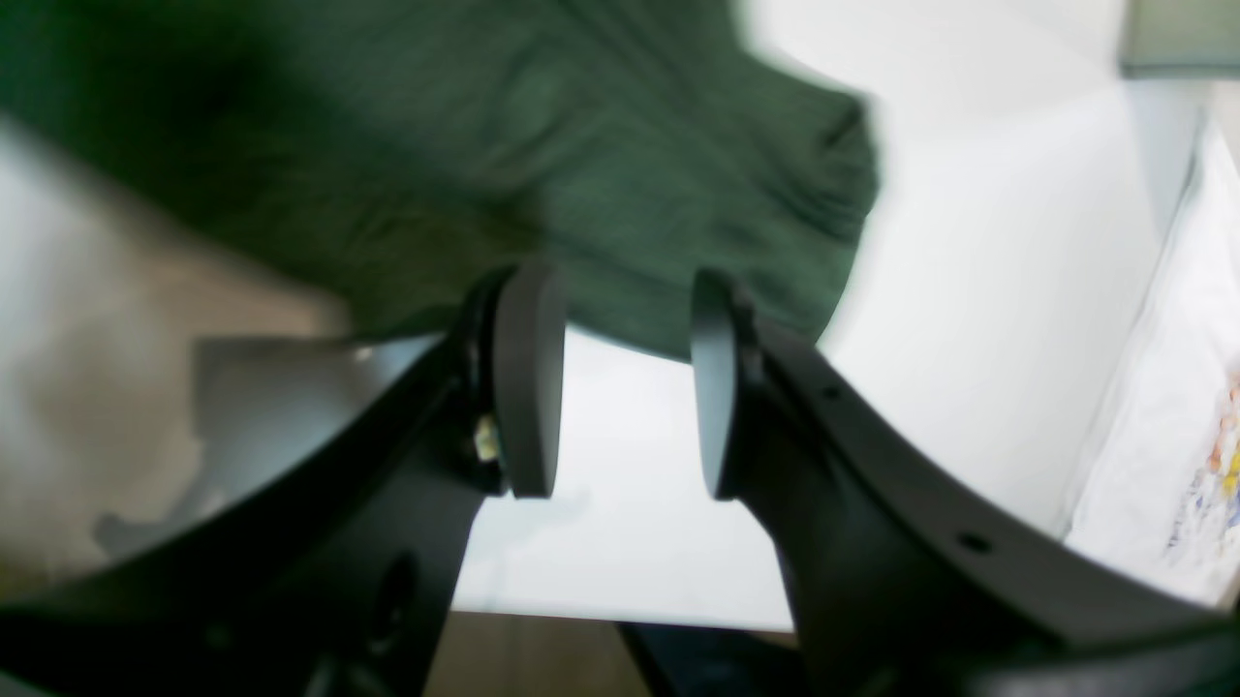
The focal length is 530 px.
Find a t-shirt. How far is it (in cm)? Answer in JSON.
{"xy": [582, 146], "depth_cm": 20.6}
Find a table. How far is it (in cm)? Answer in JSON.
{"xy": [968, 338], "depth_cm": 30.8}
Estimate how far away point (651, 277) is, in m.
0.225
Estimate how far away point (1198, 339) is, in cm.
39.4
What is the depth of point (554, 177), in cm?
20.4
